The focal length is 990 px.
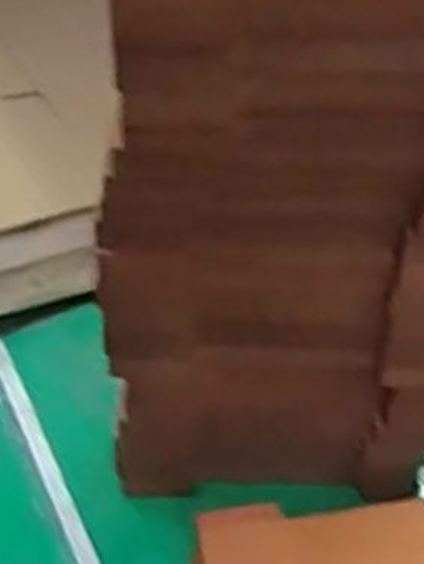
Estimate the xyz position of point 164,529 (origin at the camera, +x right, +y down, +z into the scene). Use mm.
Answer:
(-24, 123, 496)

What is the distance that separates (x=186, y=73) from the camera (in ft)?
1.015

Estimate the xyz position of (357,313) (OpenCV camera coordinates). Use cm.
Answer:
(6.3, 1.3, 42.4)

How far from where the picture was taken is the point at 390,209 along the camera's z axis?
0.383m

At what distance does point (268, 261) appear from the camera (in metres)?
0.400

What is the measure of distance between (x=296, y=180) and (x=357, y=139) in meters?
0.028

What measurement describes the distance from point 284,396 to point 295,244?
3.60 inches

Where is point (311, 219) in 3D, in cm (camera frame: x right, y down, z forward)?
(3.9, -2.4, 38.4)

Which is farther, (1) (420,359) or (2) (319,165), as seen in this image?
(1) (420,359)

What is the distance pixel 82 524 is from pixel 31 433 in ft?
0.224

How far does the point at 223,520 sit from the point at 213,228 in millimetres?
130

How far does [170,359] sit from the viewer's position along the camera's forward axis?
0.437 metres

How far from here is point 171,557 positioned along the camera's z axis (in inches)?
19.11

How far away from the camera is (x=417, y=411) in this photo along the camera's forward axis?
463mm

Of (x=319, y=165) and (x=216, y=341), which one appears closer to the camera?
(x=319, y=165)

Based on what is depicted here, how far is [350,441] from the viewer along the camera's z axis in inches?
18.77

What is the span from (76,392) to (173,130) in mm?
268

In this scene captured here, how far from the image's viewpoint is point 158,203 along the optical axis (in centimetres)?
36.6

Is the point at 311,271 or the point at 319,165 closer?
the point at 319,165

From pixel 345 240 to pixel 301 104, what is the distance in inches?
3.15

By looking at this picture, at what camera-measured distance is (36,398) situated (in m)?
0.567
